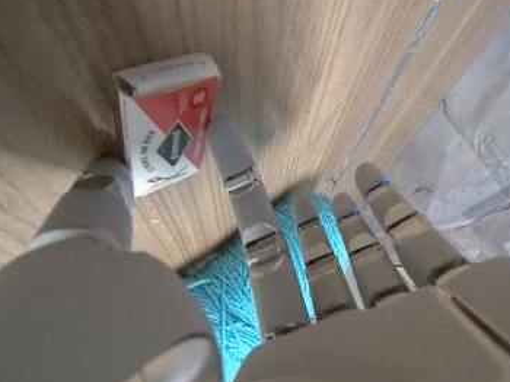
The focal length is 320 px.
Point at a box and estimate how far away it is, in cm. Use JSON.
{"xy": [168, 89], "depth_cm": 11.1}
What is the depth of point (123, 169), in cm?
12.2
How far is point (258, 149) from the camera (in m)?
0.219
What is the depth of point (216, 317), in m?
0.268
